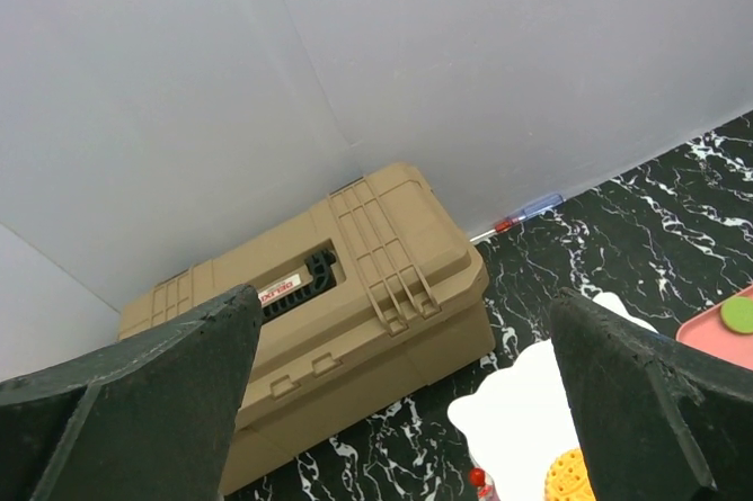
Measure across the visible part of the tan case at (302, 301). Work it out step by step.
Actual size ≈ 26.5 cm
Endpoints: (265, 233), (365, 416)
Apparent size = √((365 - 265)² + (416 - 233)²) = 209 px
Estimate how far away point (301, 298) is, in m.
0.537
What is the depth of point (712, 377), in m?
0.079
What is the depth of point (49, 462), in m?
0.063
